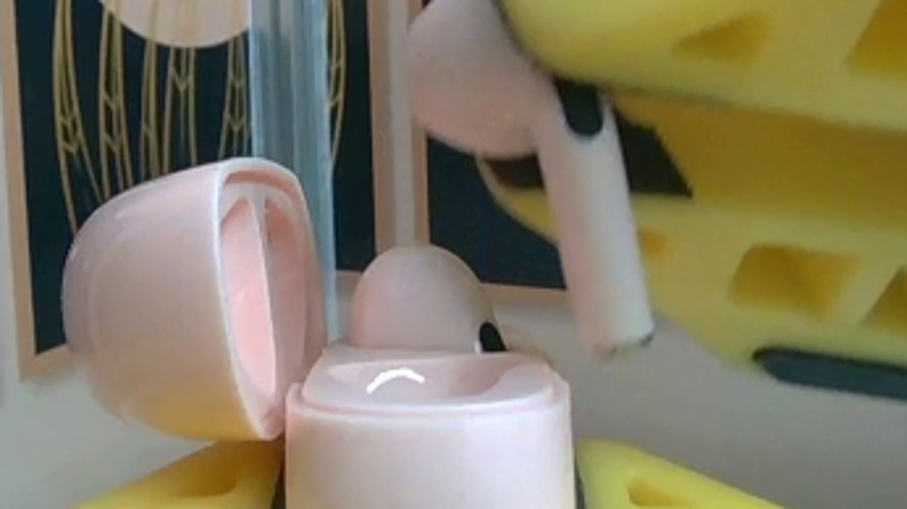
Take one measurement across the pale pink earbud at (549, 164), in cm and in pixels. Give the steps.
Physical size ≈ 2.9 cm
Endpoints: (427, 6), (649, 294)
Apparent size = √((649 − 427)² + (294 − 6)²) = 364 px
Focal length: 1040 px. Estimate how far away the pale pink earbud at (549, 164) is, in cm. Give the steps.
Distance from the camera = focal length × physical size ÷ apparent size = 1040 × 2.9 ÷ 364 = 8.3 cm
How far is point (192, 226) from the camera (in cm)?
7.8
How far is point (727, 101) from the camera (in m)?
0.08
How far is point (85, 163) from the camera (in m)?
0.60
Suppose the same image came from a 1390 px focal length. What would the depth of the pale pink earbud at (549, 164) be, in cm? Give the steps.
Distance from the camera = focal length × physical size ÷ apparent size = 1390 × 2.9 ÷ 364 = 11.1 cm
